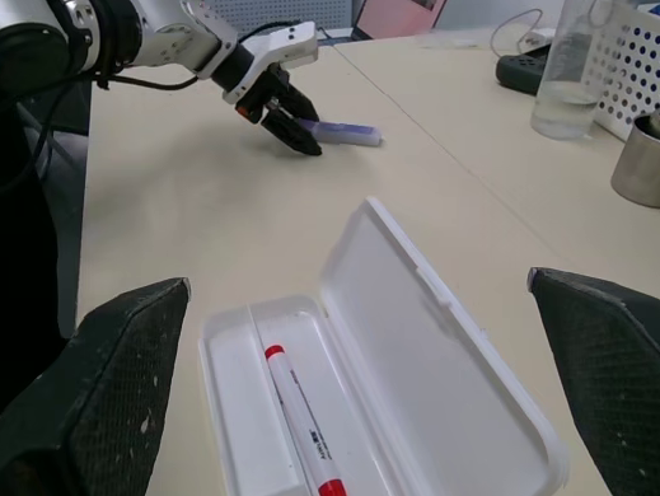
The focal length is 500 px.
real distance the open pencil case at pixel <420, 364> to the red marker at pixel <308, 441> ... 7.9 centimeters
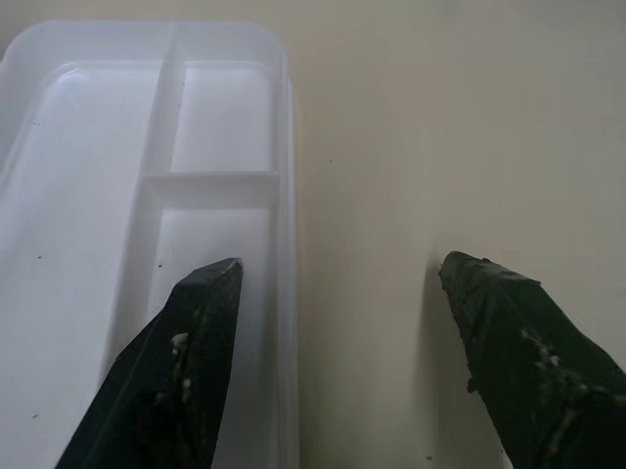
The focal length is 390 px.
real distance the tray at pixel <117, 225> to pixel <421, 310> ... 9.1 centimeters
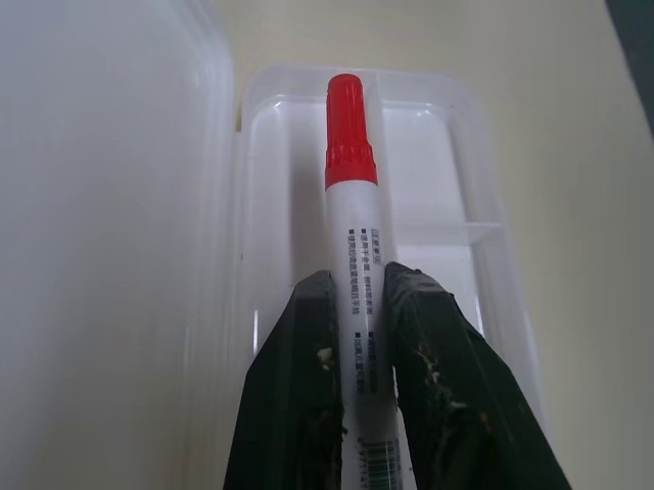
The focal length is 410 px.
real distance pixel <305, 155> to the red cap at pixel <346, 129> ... 4.7 centimeters
